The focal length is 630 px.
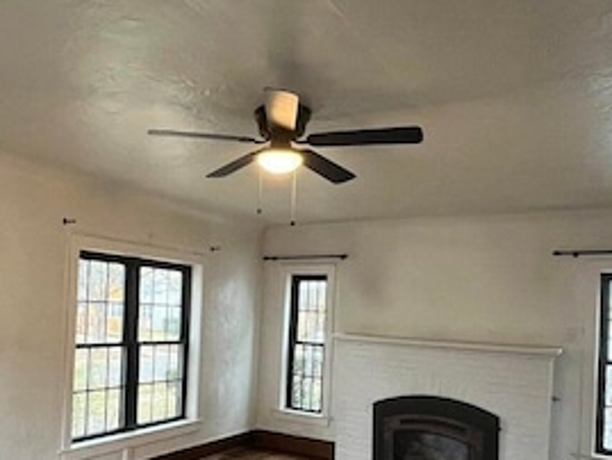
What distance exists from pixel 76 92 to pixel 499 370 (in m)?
4.46

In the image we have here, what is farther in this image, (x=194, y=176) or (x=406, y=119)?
(x=194, y=176)

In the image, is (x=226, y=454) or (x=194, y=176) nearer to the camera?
(x=194, y=176)

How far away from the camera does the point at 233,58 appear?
2.60 metres

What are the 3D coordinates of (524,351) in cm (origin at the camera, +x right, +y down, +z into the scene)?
(182, 109, 577)

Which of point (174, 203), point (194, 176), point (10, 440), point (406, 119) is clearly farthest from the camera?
point (174, 203)

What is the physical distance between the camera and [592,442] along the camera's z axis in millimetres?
5666

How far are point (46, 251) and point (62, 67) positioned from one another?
7.12 feet

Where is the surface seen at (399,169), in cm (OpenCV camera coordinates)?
(58, -38, 455)

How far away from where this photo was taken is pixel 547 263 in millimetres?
6068

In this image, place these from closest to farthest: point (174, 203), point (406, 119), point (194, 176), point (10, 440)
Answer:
point (406, 119) < point (10, 440) < point (194, 176) < point (174, 203)

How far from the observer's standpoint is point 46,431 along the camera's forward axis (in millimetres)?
4373

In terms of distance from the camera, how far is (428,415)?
606 centimetres

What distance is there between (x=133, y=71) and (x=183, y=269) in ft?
12.1

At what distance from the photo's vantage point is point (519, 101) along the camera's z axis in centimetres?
316

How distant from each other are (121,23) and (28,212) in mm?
2502

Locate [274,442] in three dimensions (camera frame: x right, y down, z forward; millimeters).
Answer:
(-392, 2421, 6950)

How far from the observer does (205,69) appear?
2.71 metres

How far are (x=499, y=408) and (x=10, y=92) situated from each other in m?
4.81

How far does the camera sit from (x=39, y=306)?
439 cm

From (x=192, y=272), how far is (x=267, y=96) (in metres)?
3.74

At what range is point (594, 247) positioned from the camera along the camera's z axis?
5.90 metres

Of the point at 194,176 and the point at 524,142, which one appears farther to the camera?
the point at 194,176
